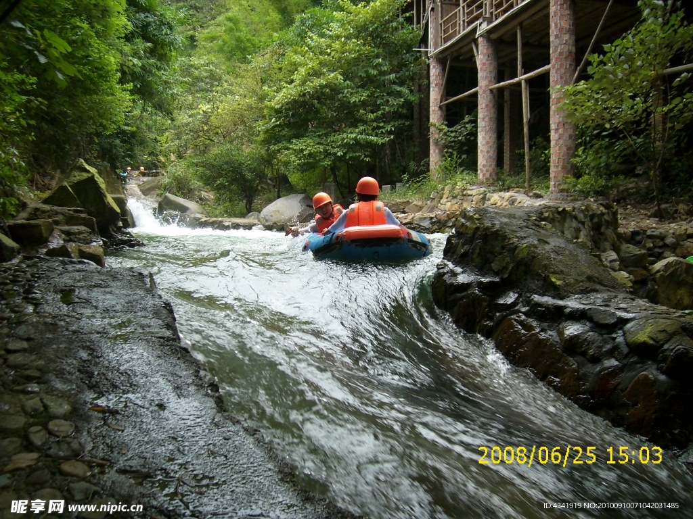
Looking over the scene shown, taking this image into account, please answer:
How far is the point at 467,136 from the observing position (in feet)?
53.9

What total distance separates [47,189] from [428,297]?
891 centimetres

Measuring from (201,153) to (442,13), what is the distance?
10.9m

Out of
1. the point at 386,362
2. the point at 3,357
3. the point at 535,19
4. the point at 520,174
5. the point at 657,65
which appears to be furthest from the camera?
the point at 520,174

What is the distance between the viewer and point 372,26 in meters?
15.3

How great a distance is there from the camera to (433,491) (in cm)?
213

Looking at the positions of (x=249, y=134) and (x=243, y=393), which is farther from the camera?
(x=249, y=134)

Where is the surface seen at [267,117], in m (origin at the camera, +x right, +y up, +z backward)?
(-2.87, 5.19, -16.39)

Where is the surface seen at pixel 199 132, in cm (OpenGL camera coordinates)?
(-619, 536, -1898)

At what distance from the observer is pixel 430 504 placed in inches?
81.0

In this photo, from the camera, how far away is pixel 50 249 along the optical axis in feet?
15.8

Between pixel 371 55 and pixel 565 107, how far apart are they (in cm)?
978

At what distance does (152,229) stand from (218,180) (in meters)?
4.98

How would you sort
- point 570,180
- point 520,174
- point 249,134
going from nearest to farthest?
point 570,180, point 520,174, point 249,134

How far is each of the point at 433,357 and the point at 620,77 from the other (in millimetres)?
5543

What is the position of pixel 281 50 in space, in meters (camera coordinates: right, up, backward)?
(-2.74, 8.79, -18.86)

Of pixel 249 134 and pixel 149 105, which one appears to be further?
pixel 249 134

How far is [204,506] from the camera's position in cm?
170

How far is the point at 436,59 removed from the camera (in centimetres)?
1470

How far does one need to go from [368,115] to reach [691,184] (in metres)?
9.69

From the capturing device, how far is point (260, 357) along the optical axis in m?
3.32

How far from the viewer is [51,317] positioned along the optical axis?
3.07 m
